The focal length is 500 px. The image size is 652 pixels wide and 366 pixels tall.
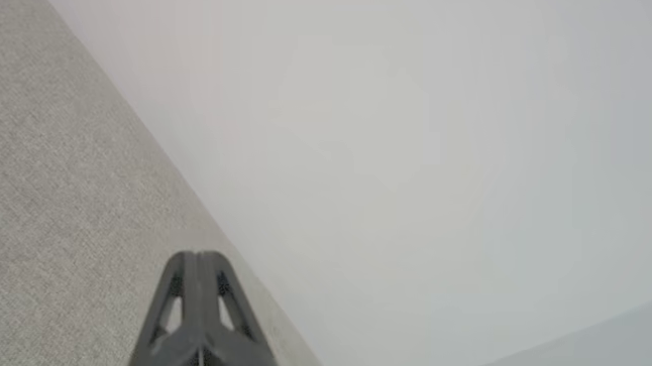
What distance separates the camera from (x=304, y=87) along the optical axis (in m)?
0.640

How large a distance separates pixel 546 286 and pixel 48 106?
767 millimetres

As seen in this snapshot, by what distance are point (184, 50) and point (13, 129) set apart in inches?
14.51

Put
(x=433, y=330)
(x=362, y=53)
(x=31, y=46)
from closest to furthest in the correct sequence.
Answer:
(x=31, y=46) < (x=362, y=53) < (x=433, y=330)

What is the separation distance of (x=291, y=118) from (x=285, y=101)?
2.5cm

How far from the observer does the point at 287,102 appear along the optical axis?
646mm

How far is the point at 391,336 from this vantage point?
0.866 meters

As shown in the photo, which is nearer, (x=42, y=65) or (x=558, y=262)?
(x=42, y=65)

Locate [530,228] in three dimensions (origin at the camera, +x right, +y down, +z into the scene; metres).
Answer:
(0.276, 0.063, 0.780)

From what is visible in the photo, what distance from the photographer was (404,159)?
2.309ft

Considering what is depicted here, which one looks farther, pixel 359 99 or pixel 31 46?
pixel 359 99

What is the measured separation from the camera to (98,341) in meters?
0.239

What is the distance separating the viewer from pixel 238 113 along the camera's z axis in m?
0.645

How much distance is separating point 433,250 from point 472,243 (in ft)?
0.176

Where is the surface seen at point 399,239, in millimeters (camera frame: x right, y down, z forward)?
(101, 80, 768)

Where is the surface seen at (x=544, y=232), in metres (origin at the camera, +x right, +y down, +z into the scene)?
(0.297, 0.068, 0.786)

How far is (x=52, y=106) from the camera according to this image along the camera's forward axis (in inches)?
11.96

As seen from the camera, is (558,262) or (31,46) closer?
(31,46)

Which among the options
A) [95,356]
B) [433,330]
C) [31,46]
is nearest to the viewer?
[95,356]

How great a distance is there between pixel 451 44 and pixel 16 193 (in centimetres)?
52.4

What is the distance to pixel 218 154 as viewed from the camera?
66.8 cm

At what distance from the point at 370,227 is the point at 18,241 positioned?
0.575 meters

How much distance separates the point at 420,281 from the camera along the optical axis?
0.813 metres
